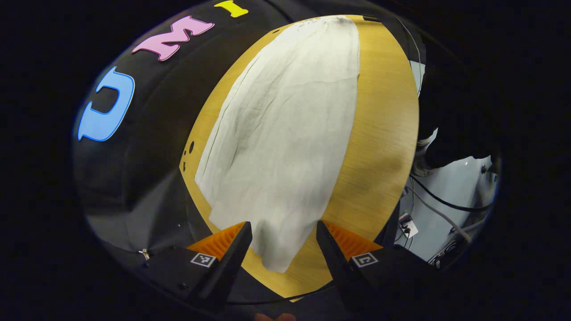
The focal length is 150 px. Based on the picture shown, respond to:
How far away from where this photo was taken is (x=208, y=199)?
29.8cm

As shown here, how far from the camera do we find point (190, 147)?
1.638ft

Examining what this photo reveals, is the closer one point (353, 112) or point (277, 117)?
point (353, 112)

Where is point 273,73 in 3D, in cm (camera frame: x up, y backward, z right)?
(21.4, -24.6, -2.5)

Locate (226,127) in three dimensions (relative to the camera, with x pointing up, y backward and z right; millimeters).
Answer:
(94, -307, -138)

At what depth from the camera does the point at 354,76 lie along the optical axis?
142 millimetres

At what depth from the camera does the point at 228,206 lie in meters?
0.237

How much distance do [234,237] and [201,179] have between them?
30.8 cm

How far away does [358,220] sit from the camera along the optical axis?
0.386 feet

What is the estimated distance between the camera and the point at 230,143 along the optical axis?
0.909 feet

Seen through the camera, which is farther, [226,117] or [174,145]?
[174,145]

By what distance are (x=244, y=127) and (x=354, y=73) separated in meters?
0.215

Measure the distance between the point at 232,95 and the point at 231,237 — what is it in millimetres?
386

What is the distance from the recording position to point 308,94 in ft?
0.600

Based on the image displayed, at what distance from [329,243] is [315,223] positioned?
0.048 meters

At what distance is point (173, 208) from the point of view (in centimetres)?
48.2

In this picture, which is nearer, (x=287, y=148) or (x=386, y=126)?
(x=386, y=126)
